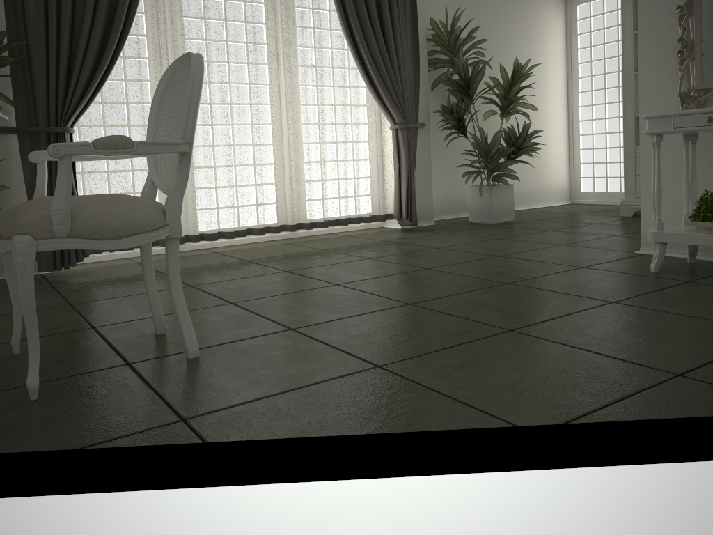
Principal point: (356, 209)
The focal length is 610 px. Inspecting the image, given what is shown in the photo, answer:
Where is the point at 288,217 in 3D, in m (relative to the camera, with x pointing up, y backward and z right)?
(-0.07, -5.03, -0.56)

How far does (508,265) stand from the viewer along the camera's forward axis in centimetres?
353

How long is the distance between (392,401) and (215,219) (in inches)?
129

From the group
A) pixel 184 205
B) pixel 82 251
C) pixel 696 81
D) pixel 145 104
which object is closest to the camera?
pixel 696 81

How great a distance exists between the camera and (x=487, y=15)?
6672mm

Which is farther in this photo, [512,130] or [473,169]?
[473,169]

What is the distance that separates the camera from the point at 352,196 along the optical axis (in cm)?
537

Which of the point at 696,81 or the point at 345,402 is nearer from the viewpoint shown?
the point at 345,402

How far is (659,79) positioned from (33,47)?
3.77 meters

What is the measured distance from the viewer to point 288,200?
5.02 meters

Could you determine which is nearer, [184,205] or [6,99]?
[6,99]

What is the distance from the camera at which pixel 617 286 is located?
9.36 feet

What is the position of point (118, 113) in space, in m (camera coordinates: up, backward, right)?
(0.67, -4.31, -1.67)

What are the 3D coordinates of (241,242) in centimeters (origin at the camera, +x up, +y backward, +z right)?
(-27, -514, -96)

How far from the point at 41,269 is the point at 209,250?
1268mm

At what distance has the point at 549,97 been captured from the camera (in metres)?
7.27

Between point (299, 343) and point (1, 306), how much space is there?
1.81m

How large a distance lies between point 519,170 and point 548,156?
517 millimetres

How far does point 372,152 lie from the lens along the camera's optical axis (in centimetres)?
551

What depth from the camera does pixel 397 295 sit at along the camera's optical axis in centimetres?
289

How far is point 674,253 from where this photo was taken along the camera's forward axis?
11.7 ft

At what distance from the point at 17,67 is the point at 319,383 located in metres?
3.19

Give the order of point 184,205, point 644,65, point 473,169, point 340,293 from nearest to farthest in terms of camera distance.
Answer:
point 340,293 < point 644,65 < point 184,205 < point 473,169
